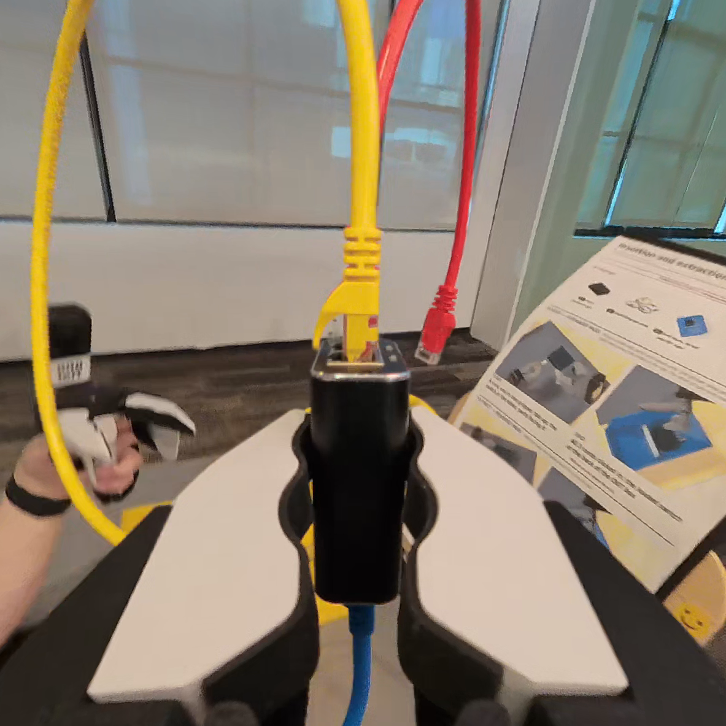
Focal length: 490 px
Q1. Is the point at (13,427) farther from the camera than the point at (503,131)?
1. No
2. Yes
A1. 1. No

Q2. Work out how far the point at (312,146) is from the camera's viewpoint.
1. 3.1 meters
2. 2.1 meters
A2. 1. 3.1 meters

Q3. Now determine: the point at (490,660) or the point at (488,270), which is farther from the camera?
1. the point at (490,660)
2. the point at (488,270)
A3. 2. the point at (488,270)

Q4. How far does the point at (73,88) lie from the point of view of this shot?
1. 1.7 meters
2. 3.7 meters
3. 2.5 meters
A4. 3. 2.5 meters

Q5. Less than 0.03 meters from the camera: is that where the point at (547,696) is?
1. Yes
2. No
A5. 2. No

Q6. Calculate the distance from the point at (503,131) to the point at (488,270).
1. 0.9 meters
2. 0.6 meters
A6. 1. 0.9 meters

